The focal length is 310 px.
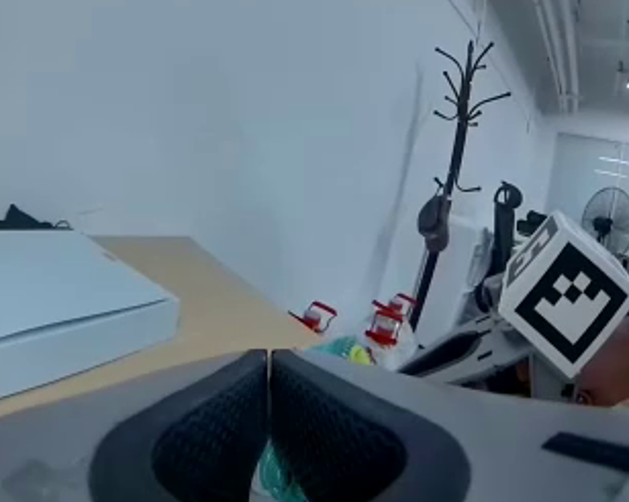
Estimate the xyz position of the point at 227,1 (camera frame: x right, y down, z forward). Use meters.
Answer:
(-0.209, -0.656, 0.628)

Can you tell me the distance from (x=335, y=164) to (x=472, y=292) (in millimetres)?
1486

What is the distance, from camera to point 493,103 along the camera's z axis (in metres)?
2.118

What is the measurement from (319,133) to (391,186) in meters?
0.544

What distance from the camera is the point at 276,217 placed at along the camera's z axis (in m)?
0.996

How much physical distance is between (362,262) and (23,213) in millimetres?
1278

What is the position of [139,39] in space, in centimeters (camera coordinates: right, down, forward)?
(-38.6, -47.5, 52.4)

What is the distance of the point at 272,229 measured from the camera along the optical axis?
39.40 inches

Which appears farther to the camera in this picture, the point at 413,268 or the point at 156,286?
the point at 413,268

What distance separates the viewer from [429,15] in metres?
1.290

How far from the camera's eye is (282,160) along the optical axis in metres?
0.938

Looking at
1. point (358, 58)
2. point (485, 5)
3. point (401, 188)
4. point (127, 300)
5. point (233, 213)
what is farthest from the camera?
point (485, 5)

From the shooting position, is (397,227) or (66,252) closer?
(66,252)

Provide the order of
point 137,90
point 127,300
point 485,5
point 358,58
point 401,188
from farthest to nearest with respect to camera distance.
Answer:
point 485,5
point 401,188
point 358,58
point 137,90
point 127,300

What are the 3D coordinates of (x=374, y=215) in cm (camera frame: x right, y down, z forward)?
(27.3, -15.7, 139.6)

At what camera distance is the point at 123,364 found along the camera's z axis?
0.979 feet

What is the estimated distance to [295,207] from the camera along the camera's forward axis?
40.91 inches

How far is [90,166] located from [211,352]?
0.515m

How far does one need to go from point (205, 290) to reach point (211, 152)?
41.6 cm

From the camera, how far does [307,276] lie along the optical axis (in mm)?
1199

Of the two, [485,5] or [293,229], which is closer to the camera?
[293,229]

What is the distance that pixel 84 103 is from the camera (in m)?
0.498

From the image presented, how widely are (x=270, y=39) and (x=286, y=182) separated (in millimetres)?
448
